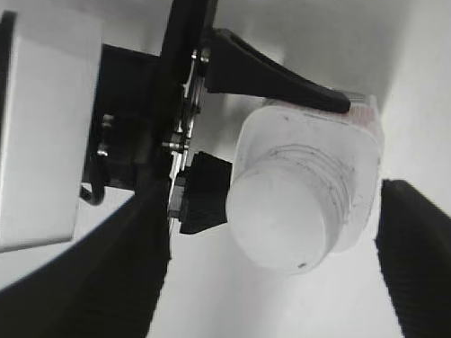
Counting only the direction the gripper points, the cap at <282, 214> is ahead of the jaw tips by 2.0 centimetres.
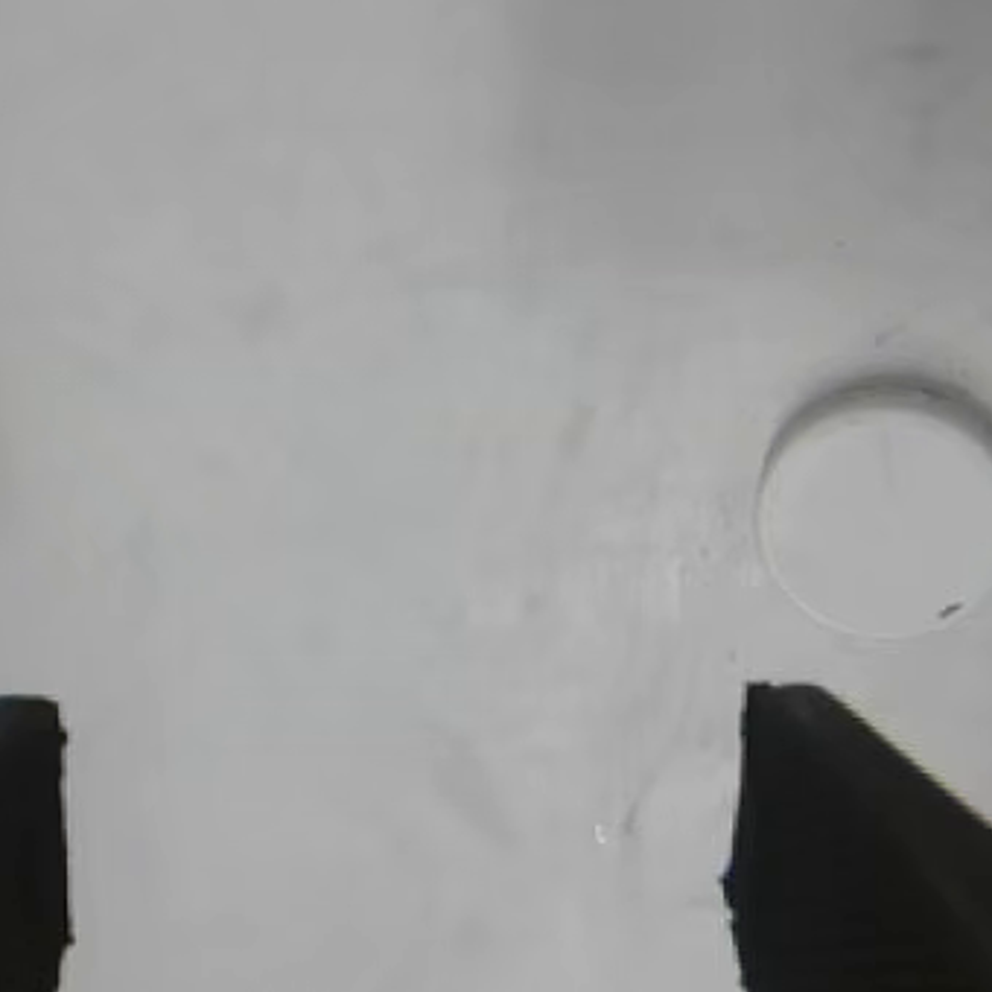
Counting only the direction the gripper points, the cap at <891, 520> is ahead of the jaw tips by 11.1 centimetres.
